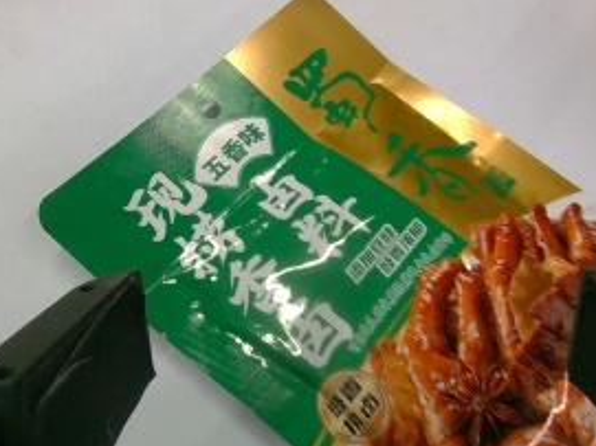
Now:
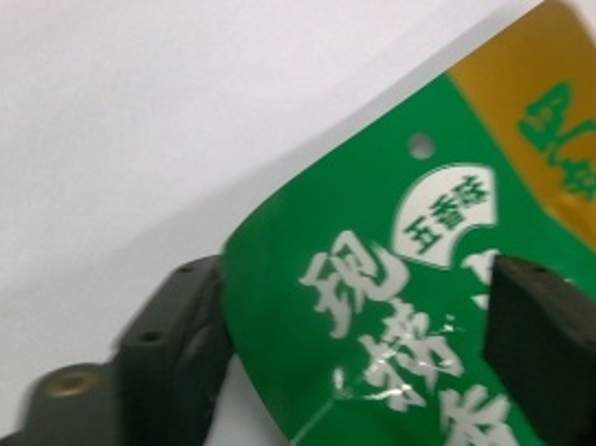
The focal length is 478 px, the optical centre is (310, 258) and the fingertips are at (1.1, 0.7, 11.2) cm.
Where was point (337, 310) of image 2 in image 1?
[155, 223]
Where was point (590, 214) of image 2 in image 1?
[346, 134]
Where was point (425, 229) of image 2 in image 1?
[218, 164]
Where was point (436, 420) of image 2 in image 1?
[227, 281]
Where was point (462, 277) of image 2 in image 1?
[249, 191]
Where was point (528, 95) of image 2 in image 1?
[291, 62]
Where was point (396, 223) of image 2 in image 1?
[196, 162]
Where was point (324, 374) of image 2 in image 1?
[151, 264]
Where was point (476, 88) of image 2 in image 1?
[248, 65]
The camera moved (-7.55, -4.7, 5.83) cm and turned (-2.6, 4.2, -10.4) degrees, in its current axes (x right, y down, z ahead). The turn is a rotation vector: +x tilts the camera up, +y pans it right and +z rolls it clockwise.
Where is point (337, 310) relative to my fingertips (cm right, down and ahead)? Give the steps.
Match in image 1: (155, 223)
Lens distortion: small
Corrected for the turn = (155, 223) rotated by (2.6, -4.2, 10.4) degrees = (126, 168)
Shift in x = 126 - 337 = -211 px
Pixels from centre = 126 - 310 = -184 px
Depth = (focal length · move right - pixels from centre · move ahead) / shift = (478 · (-7.55) - (-184) · 5.83) / (-211) = (-3608.9 - (-1072.72)) / (-211) = -2536.18 / (-211) = 12.0 cm
Right of the camera = (x - centre x) · depth / focal length = (337 - 310) · 12.0 / 478 = 0.7 cm
Down from the camera = (y - centre y) · depth / focal length = (310 - 258) · 12.0 / 478 = 1.3 cm
From the fingertips = (right, down, depth) - fingertips = (0.7, 1.3, 12.0) - (1.1, 0.7, 11.2) = (-0.4, 0.6, 0.8) cm
Would the fingertips close on that exact spot? maybe
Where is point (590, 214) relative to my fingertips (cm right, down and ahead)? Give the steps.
Match in image 1: (346, 134)
Lens distortion: small
Corrected for the turn = (346, 134) rotated by (2.6, -4.2, 10.4) degrees = (335, 117)
Shift in x = 335 - 590 = -255 px
Pixels from centre = 335 - 310 = 25 px
Depth = (focal length · move right - pixels from centre · move ahead) / shift = (478 · (-7.55) - 25 · 5.83) / (-255) = (-3608.9 - 145.75) / (-255) = -3754.65 / (-255) = 14.7 cm
Right of the camera = (x - centre x) · depth / focal length = (590 - 310) · 14.7 / 478 = 8.6 cm
Down from the camera = (y - centre y) · depth / focal length = (214 - 258) · 14.7 / 478 = -1.4 cm
From the fingertips = (right, down, depth) - fingertips = (8.6, -1.4, 14.7) - (1.1, 0.7, 11.2) = (7.5, -2.1, 3.5) cm
Would the fingertips close on that exact spot? no
